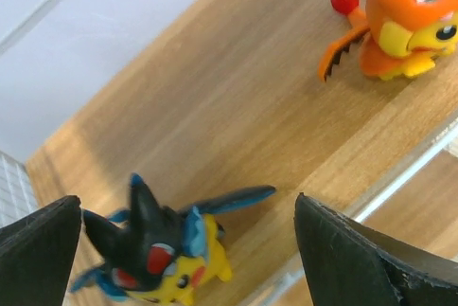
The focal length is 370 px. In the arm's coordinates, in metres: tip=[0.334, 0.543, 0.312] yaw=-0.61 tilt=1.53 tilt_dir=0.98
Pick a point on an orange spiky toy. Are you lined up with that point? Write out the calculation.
Orange spiky toy: at (423, 2)
Going straight down, the gripper lands at: (219, 238)
Error right in the picture ≈ 0.102 m
Error up in the picture ≈ 0.047 m
Picture right, in the arm's axes = (cos(yaw), sin(yaw)) = (cos(-0.61), sin(-0.61)) = (0.820, -0.573)
Picture up, in the arm's axes = (-sin(yaw), cos(yaw)) = (0.573, 0.820)
Move = error right × picture right + error up × picture up = 0.102 × (0.820, -0.573) + 0.047 × (0.573, 0.820) = (0.111, -0.020) m
Target = tip + move = (0.334, 0.543) + (0.111, -0.020) = (0.445, 0.523) m
Length of the move = √(0.111² + (-0.020)²) = 0.113 m
Lined up (within 0.02 m)? 0.113 ≥ 0.02, so no
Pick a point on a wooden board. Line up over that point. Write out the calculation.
Wooden board: at (221, 108)
Going straight down, the gripper lands at: (219, 238)
Error right in the picture ≈ 0.007 m
Error up in the picture ≈ 0.077 m
Picture right, in the arm's axes = (cos(yaw), sin(yaw)) = (cos(-0.61), sin(-0.61)) = (0.820, -0.573)
Picture up, in the arm's axes = (-sin(yaw), cos(yaw)) = (0.573, 0.820)
Move = error right × picture right + error up × picture up = 0.007 × (0.820, -0.573) + 0.077 × (0.573, 0.820) = (0.050, 0.059) m
Target = tip + move = (0.334, 0.543) + (0.050, 0.059) = (0.384, 0.602) m
Length of the move = √(0.050² + 0.059²) = 0.077 m
Lined up to begin with (within 0.02 m)? 0.077 ≥ 0.02, so no
